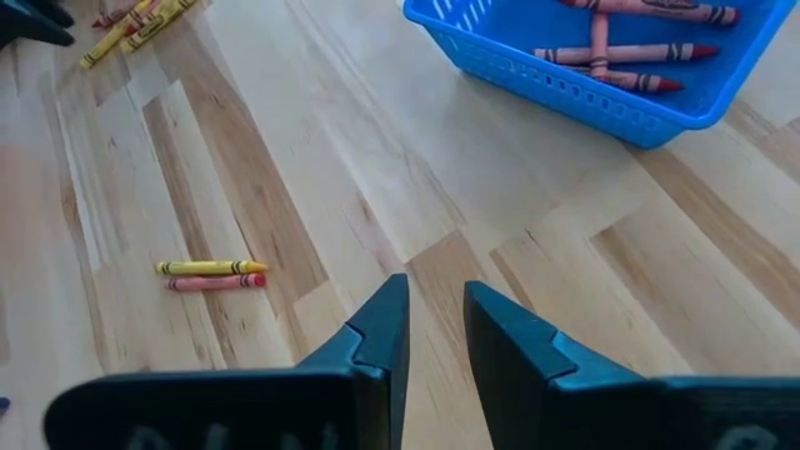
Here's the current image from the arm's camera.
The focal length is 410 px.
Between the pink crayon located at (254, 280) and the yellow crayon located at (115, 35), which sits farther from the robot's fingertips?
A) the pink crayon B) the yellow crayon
B
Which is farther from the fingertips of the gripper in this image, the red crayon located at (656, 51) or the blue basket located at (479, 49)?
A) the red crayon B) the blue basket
A
